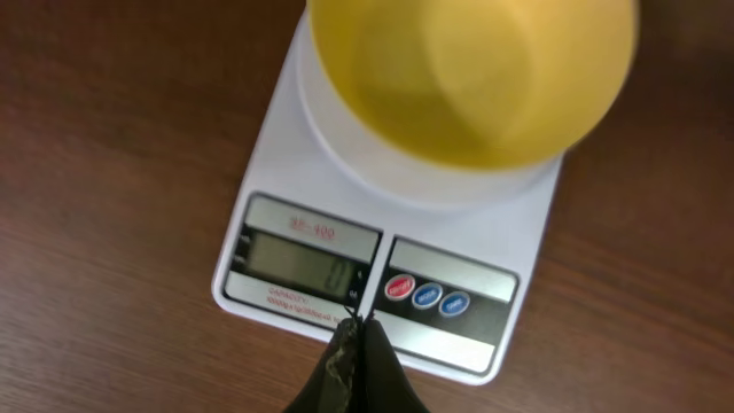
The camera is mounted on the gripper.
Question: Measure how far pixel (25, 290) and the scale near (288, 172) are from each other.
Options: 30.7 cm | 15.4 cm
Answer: 15.4 cm

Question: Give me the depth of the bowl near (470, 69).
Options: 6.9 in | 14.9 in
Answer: 6.9 in

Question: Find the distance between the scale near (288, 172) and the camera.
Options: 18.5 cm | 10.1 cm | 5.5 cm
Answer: 18.5 cm

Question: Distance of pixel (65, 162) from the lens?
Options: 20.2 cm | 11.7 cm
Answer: 20.2 cm

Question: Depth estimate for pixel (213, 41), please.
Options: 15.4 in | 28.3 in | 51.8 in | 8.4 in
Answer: 8.4 in

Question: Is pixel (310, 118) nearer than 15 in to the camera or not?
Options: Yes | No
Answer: Yes

